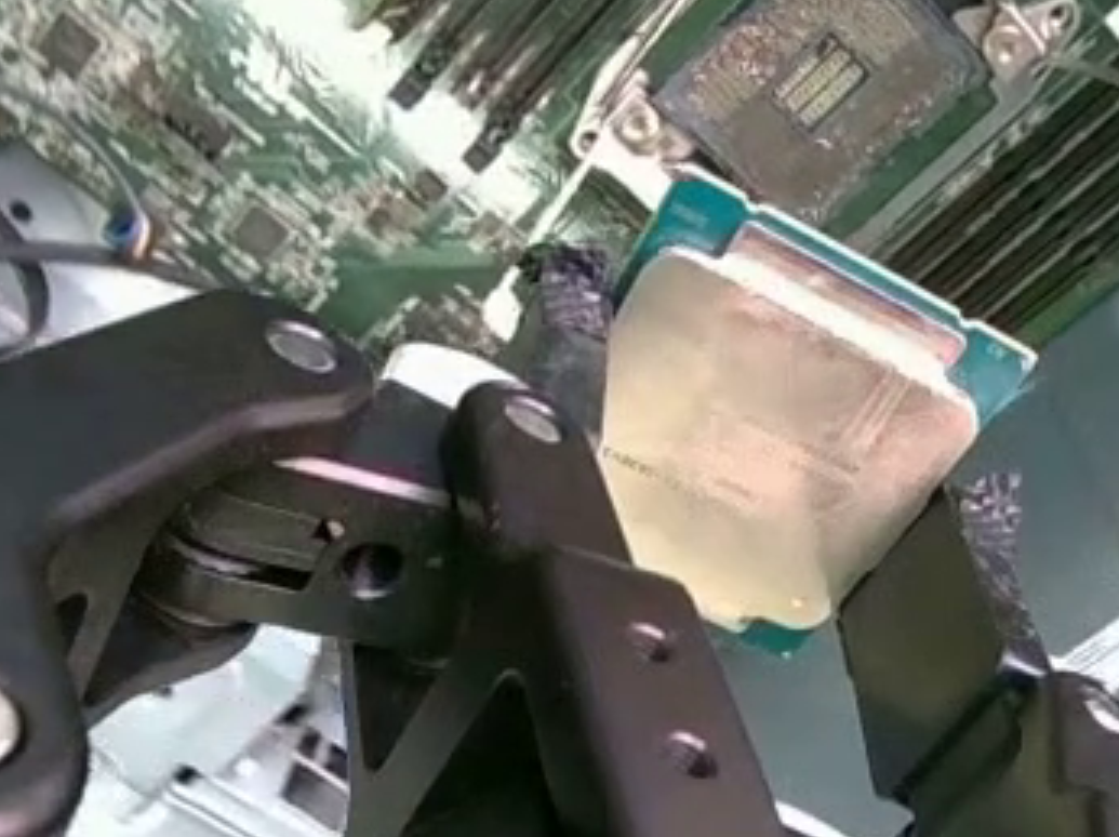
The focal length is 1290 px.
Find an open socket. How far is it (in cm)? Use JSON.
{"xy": [841, 47], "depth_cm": 28.7}
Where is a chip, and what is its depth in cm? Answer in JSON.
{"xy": [773, 436], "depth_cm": 14.5}
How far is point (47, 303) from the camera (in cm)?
32.1
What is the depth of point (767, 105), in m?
0.29
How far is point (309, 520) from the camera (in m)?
0.10
